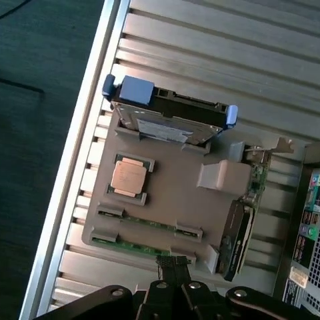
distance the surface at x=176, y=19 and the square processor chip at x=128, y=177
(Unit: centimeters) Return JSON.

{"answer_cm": 25.0}

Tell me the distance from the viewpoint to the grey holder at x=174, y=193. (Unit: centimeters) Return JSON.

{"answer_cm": 37.2}

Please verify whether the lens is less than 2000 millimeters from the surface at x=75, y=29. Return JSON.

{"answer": true}

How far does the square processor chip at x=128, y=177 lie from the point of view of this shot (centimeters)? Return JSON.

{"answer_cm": 35.8}

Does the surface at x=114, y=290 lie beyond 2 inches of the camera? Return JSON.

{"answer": true}

